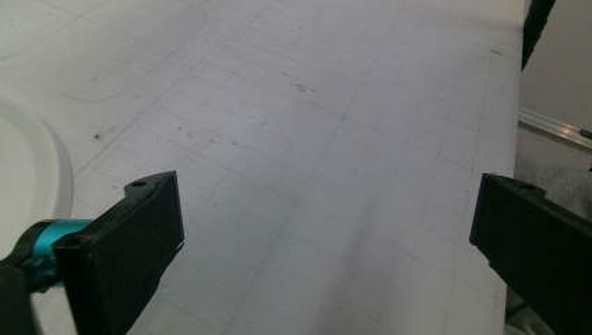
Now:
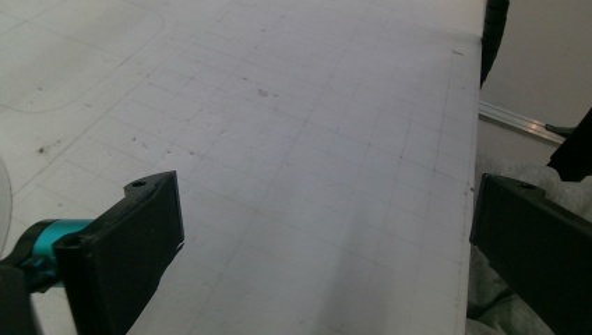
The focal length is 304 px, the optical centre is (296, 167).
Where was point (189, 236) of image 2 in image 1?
[232, 223]
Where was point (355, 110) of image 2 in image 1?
[392, 108]
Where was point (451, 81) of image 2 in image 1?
[490, 81]
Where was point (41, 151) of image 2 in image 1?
[96, 137]
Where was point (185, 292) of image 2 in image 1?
[230, 274]
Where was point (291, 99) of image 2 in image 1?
[328, 95]
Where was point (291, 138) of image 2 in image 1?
[329, 133]
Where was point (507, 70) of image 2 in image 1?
[541, 72]
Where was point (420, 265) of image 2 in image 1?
[458, 262]
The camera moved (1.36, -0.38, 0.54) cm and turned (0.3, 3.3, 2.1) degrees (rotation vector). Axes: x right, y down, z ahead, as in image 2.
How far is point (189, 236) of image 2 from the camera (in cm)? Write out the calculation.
Same point in image 1: (232, 223)
Lens distortion: small
Corrected for the turn = (232, 223) rotated by (-0.3, -3.3, -2.1) degrees = (216, 228)
Disparity in x = 216 − 189 = 27 px
Pixels from centre = 216 − 296 = -80 px
Depth = (focal length × move right − pixels from centre × move ahead) / disparity = (304 × 1.36 − (-80) × 0.54) / 27 = (413.44 − (-43.2)) / 27 = 456.64 / 27 = 16.9 cm
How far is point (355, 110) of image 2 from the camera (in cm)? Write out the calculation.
Same point in image 1: (392, 108)
Lens distortion: small
Corrected for the turn = (392, 108) rotated by (-0.3, -3.3, -2.1) degrees = (371, 107)
Disparity in x = 371 − 355 = 16 px
Pixels from centre = 371 − 296 = 75 px
Depth = (focal length × move right − pixels from centre × move ahead) / disparity = (304 × 1.36 − 75 × 0.54) / 16 = (413.44 − 40.5) / 16 = 372.94 / 16 = 23.3 cm
